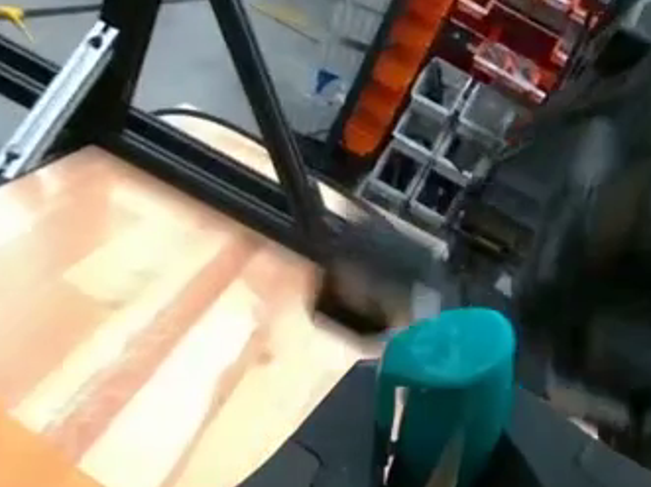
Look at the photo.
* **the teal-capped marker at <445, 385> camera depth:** 0.07 meters.
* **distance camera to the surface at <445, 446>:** 0.08 meters.
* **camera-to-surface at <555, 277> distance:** 0.18 meters.
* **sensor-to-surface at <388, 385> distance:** 0.08 meters.
